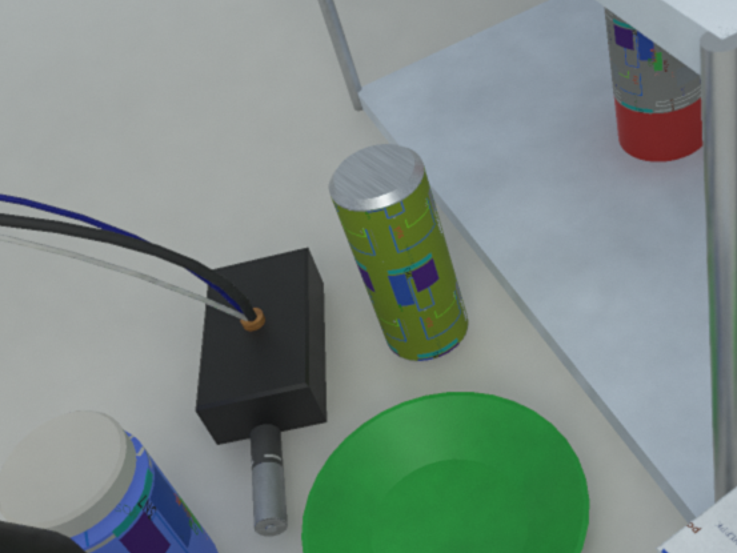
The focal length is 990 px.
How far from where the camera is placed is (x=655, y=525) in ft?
1.606

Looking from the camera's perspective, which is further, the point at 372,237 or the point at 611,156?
the point at 611,156

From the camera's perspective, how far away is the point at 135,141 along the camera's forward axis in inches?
34.15

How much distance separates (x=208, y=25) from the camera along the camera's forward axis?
982 mm

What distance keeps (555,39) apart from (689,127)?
184 millimetres

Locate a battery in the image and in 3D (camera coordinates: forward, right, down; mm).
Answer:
(268, 481), at (549, -56, 114)

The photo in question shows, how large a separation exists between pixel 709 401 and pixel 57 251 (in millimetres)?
350

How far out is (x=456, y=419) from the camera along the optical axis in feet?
1.800

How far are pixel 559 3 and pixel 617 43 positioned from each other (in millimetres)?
227

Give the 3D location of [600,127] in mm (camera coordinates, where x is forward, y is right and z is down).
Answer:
(689, 162, -104)

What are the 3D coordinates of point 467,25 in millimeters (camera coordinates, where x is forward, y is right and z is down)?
(858, 86, -218)

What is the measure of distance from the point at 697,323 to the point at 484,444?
138mm

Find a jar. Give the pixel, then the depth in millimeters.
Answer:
(113, 513), 451 millimeters

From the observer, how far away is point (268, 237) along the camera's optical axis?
727mm

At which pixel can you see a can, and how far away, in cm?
(400, 249), 53.4 cm

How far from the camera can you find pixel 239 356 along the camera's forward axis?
0.594 m

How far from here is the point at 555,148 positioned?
0.686 metres

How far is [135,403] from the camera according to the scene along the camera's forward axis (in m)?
0.645

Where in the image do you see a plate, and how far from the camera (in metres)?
[443,512], 0.522 metres
